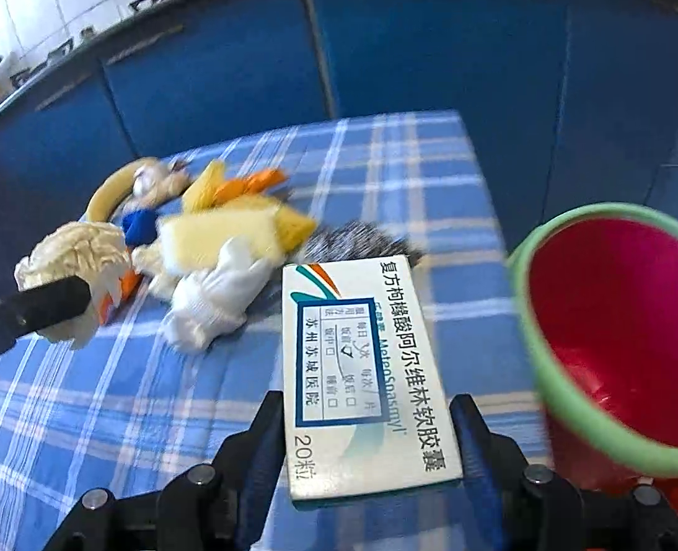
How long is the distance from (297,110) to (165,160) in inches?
9.65

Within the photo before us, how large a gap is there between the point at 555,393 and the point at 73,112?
833mm

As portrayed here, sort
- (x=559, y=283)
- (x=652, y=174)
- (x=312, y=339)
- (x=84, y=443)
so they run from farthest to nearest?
(x=652, y=174)
(x=559, y=283)
(x=84, y=443)
(x=312, y=339)

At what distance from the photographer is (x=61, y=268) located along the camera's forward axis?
0.143 meters

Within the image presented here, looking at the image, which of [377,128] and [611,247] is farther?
[377,128]

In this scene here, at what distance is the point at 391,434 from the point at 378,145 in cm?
36.6

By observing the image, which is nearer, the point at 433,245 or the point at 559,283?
the point at 433,245

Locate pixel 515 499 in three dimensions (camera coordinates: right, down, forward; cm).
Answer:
(3.7, 4.7, 6.4)

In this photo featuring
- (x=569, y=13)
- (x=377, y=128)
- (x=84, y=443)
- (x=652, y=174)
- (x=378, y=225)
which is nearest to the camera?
(x=84, y=443)

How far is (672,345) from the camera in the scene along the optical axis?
0.935 feet

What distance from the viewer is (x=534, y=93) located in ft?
2.035

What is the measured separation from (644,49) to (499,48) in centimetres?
38.0

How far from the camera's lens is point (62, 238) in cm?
15.2

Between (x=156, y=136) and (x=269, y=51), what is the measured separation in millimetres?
262

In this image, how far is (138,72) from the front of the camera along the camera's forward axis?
535mm

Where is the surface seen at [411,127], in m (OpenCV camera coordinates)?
(0.085, -0.181, 0.433)

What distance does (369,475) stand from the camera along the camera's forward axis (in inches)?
3.61

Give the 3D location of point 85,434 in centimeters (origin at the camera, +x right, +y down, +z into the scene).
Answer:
(-19.2, 11.1, 21.8)

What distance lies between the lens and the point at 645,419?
31.9 cm

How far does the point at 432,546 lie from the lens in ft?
0.456

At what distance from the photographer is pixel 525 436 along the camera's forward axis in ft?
0.544

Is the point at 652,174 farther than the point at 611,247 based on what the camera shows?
Yes

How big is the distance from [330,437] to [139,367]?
0.704ft
